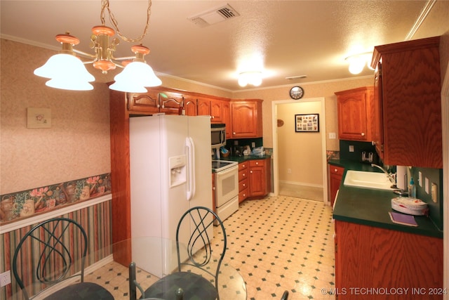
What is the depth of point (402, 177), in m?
2.303
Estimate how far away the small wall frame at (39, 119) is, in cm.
204.7
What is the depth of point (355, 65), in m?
2.658
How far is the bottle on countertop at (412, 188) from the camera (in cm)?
198.3
